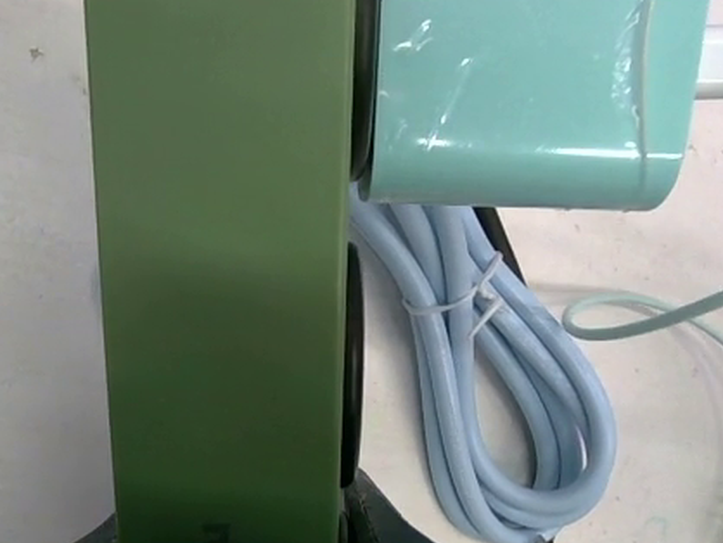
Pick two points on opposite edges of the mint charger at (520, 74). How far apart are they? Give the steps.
True span ≈ 4.1 cm
Edges: (377, 71), (695, 79)
Span in the image = √((695 − 377)² + (79 − 71)²) = 318 px
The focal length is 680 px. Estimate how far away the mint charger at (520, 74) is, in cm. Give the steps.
Distance = focal length × true span / span in the image = 680 × 4.1 / 318 = 8.8 cm
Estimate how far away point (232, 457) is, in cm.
8.0
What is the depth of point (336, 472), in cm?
8.2
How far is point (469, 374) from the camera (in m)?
0.203
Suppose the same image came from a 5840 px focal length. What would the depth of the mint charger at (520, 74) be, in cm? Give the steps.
Distance = focal length × true span / span in the image = 5840 × 4.1 / 318 = 75.3 cm
